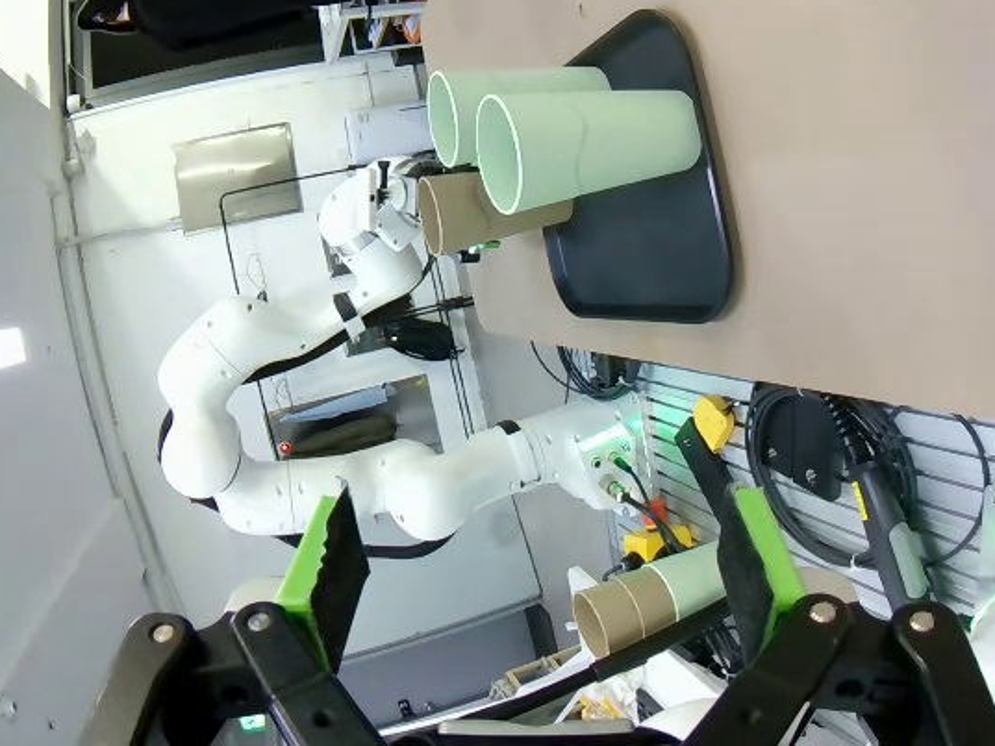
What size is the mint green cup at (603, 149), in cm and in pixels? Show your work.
Real size: about 17.2 cm
Opposite edges: (479, 155), (701, 146)
Apparent size = sqrt((701 - 479)^2 + (155 - 146)^2) = 222 px
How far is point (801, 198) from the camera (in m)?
0.417
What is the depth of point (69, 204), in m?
3.580
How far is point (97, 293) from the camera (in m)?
3.707
